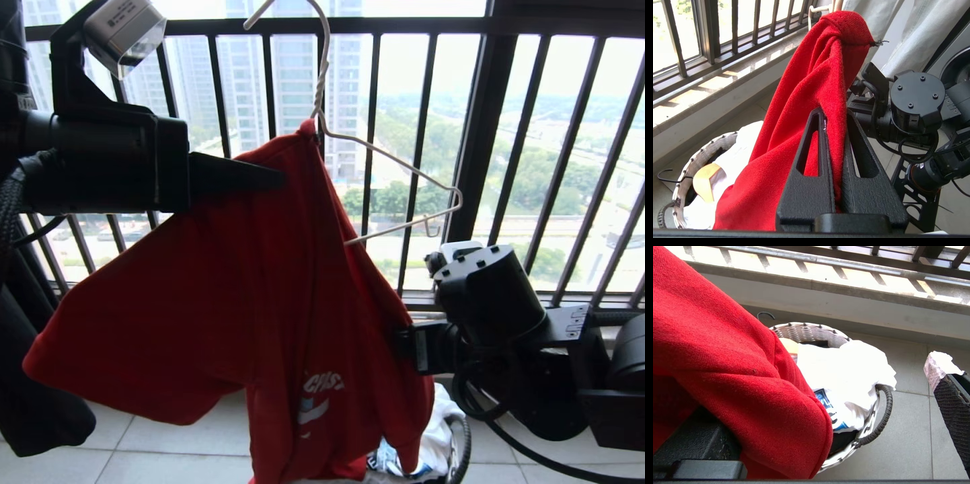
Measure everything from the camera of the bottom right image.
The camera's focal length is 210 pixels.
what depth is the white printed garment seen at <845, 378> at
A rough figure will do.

49 cm.

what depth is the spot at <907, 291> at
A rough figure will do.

69 cm.

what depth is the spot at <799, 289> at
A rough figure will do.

77 cm.

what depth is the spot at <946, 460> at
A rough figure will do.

74 cm.

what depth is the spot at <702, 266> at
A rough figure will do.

73 cm.

